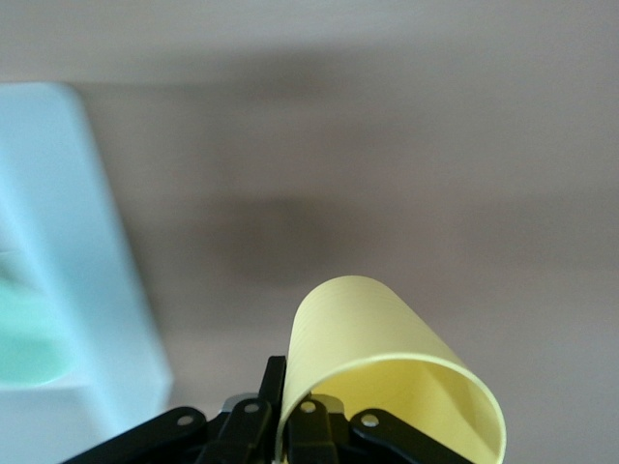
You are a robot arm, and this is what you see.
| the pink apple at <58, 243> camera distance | not found |
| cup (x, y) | <387, 338> |
